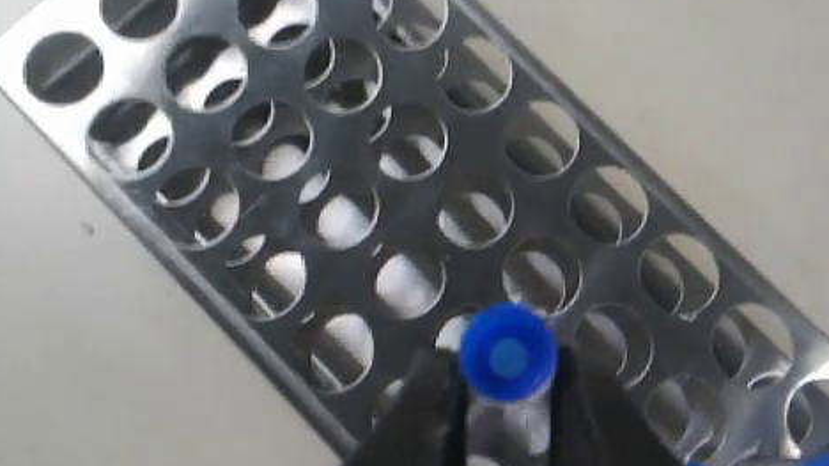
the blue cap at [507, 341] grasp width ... 1.1 centimetres
